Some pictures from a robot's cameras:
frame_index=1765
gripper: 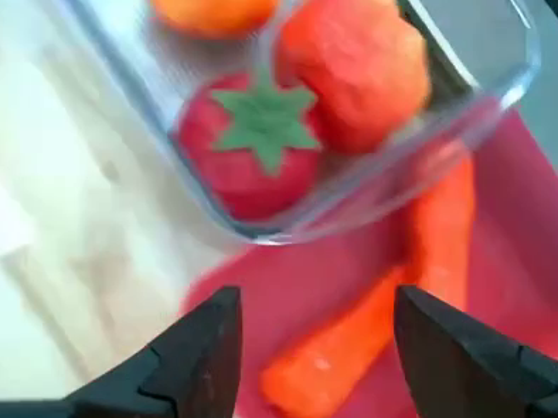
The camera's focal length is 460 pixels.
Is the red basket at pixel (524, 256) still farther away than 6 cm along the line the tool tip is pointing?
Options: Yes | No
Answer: Yes
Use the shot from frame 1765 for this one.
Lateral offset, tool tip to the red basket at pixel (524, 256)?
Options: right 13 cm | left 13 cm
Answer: right 13 cm
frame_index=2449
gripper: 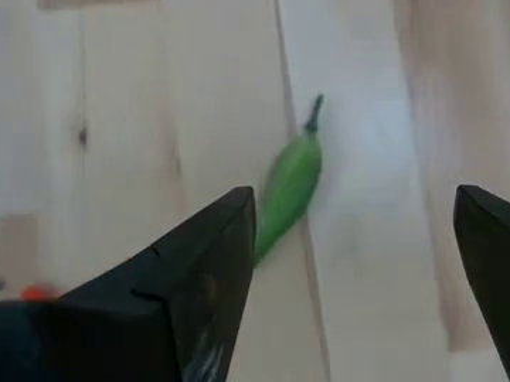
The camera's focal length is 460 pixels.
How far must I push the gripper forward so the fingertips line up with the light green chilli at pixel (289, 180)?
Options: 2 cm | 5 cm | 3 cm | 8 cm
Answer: 5 cm
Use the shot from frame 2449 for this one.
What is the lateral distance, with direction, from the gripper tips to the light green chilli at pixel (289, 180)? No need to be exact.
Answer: Left 2 cm.
